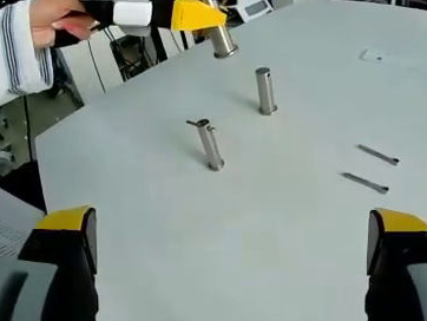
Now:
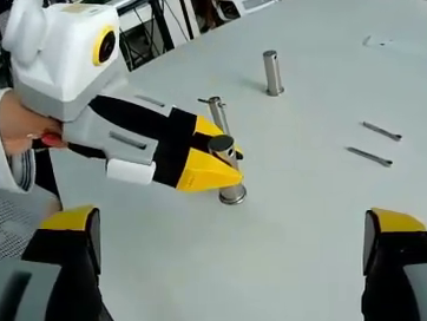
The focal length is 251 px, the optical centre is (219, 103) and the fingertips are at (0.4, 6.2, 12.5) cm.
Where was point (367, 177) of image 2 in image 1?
[362, 204]
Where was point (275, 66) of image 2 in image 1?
[268, 84]
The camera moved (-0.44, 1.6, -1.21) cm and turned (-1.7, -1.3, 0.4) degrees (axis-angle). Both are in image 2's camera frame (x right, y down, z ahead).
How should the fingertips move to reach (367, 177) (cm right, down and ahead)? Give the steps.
In image 1: (362, 204)
Lens distortion: too large to triangulate
Estimated depth ≈ 20.0 cm
Right of the camera ≈ 14.0 cm
Down from the camera ≈ 7.0 cm
Offset = (right, down, depth) - fingertips = (14.0, 7.0, 20.0) - (0.4, 6.2, 12.5) = (13.6, 0.8, 7.5) cm
Would closing now pinch that exact spot? no
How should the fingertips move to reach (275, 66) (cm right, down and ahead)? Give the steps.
In image 1: (268, 84)
Lens distortion: too large to triangulate
Estimated depth ≈ 33.5 cm
Right of the camera ≈ 7.7 cm
Down from the camera ≈ -5.0 cm
Offset = (right, down, depth) - fingertips = (7.7, -5.0, 33.5) - (0.4, 6.2, 12.5) = (7.3, -11.2, 21.0) cm
Would closing now pinch that exact spot? no
